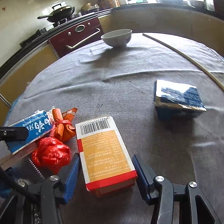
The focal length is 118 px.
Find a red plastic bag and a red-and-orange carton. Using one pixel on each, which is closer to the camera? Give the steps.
Red plastic bag: pixel (51, 154), depth ≈ 14.0 cm
Red-and-orange carton: pixel (105, 154), depth ≈ 10.5 cm
Comparison: 10.5 < 14.0
Answer: red-and-orange carton
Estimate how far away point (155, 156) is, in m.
0.142
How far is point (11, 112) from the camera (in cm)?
36.3
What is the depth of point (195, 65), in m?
0.210
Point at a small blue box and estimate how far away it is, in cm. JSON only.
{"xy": [178, 98], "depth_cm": 12.6}
